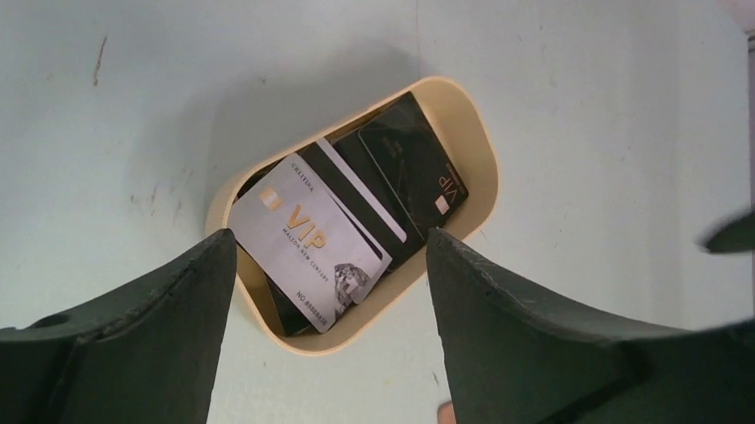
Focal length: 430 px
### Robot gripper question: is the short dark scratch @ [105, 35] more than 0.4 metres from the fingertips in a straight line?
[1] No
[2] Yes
1

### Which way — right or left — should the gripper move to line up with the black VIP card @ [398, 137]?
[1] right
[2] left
1

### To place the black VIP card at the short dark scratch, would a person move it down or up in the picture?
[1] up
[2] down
1

